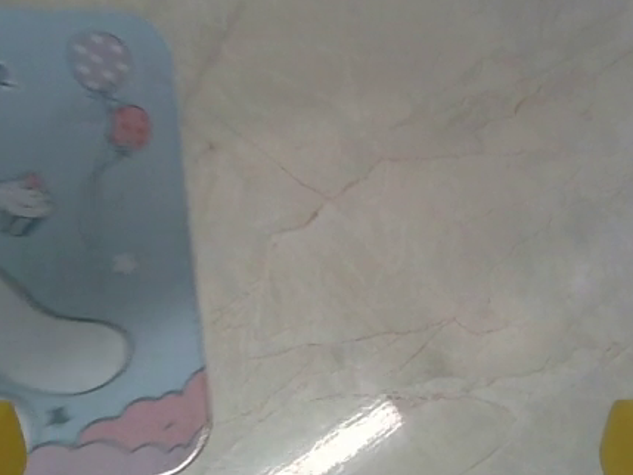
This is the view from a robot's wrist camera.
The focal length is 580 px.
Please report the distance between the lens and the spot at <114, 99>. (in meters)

About 0.157 m from the camera.

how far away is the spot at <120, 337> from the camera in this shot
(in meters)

I'd say 0.153 m.

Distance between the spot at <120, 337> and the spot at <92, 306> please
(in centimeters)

Roughly 1.1 cm.

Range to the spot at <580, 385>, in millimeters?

The spot at <580, 385> sits about 319 mm away.

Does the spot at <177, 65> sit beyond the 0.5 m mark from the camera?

no

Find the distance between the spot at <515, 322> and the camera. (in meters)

Roughly 0.304 m.

